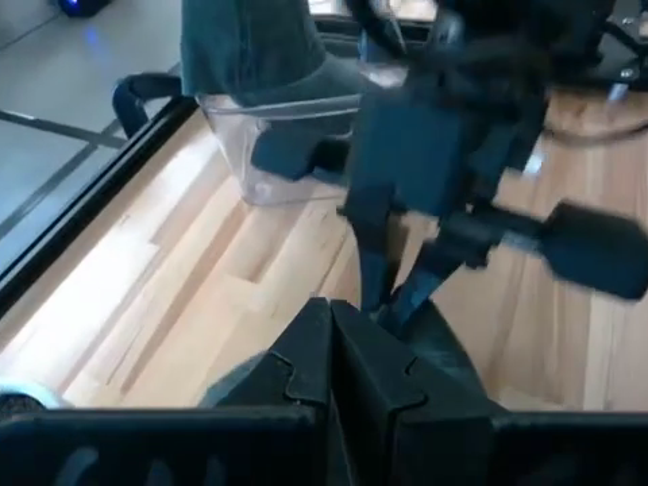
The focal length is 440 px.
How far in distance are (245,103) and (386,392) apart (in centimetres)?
33.4

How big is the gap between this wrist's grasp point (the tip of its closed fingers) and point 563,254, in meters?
0.122

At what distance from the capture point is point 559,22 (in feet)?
0.668

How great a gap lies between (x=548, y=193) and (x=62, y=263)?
0.421 m

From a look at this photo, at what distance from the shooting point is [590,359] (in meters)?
0.283

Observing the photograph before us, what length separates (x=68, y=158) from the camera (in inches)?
74.98

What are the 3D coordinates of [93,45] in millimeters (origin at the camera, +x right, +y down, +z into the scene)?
(-1443, -1239, 2638)

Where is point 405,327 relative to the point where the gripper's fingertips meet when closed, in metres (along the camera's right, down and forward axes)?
(0.040, 0.025, 0.126)

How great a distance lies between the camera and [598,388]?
27.2cm

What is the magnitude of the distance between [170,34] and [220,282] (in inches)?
109.22

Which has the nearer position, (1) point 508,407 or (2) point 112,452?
(2) point 112,452

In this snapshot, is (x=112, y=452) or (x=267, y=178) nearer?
(x=112, y=452)

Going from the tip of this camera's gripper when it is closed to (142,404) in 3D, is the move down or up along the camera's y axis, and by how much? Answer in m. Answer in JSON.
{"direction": "down", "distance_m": 0.088}

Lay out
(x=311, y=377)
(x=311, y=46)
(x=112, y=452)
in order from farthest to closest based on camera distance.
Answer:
1. (x=311, y=46)
2. (x=311, y=377)
3. (x=112, y=452)

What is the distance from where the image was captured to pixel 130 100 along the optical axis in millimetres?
489

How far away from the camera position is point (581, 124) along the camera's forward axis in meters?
0.428

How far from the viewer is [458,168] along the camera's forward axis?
0.167 meters

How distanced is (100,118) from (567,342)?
2297mm

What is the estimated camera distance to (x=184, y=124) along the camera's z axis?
0.488m

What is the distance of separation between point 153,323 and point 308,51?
259mm

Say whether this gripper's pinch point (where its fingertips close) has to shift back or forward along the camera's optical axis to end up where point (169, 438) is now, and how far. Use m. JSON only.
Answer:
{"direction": "back", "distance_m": 0.076}

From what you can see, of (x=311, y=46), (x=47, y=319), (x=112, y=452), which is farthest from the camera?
(x=311, y=46)

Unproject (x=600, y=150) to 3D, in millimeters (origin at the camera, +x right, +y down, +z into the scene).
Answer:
(245, -83, 404)

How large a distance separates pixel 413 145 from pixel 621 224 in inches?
3.64

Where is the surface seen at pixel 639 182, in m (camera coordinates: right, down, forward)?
(0.259, -0.050, 0.376)

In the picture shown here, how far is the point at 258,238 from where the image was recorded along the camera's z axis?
37.0cm

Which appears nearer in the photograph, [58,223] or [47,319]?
[47,319]
